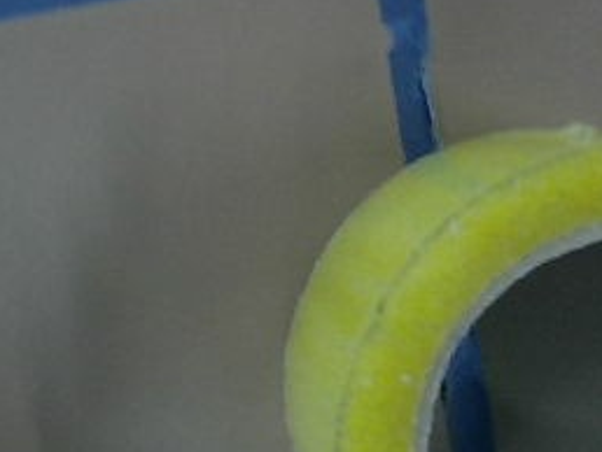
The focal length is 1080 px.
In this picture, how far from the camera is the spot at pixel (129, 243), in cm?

19.6 cm

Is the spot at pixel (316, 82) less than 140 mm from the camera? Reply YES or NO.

NO

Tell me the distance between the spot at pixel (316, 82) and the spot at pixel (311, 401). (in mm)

59 mm

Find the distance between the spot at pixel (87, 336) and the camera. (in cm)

19.7 cm

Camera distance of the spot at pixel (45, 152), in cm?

19.1 cm

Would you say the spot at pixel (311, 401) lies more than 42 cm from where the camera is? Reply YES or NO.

NO

